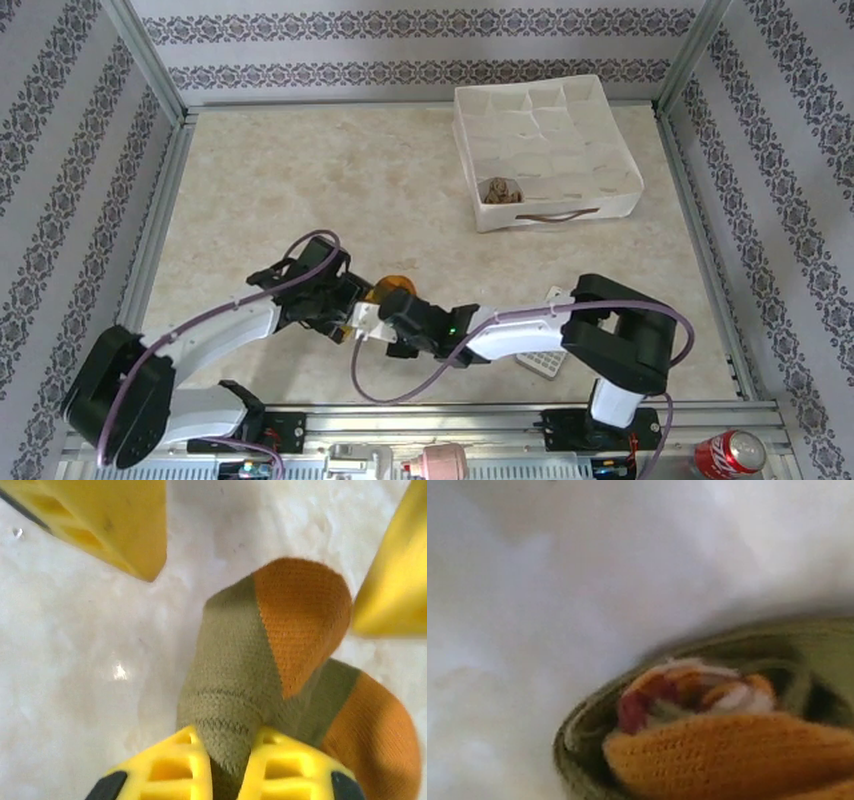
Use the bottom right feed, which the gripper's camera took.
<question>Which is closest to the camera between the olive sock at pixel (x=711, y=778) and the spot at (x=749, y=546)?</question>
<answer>olive sock at pixel (x=711, y=778)</answer>
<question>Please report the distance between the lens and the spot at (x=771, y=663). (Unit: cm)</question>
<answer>12.7</answer>
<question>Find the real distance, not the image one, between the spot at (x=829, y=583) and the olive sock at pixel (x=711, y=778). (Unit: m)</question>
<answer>0.067</answer>
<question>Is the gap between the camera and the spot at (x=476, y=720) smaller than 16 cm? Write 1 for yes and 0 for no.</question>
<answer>1</answer>
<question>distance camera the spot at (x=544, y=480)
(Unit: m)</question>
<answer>0.092</answer>
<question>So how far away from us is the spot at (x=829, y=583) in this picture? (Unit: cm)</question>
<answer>13.3</answer>
